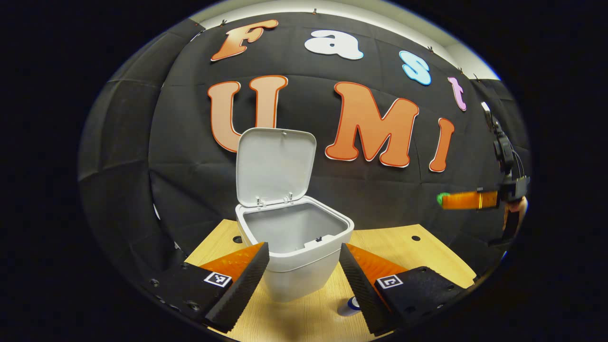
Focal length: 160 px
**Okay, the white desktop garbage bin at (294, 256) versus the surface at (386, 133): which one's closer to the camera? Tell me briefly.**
Going with the white desktop garbage bin at (294, 256).

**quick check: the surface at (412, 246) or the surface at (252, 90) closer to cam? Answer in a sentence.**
The surface at (252, 90) sits closer.

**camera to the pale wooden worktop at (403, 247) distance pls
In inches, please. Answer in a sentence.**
It's about 21.1 in away.

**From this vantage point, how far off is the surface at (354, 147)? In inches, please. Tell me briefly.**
About 19.6 in from the camera.

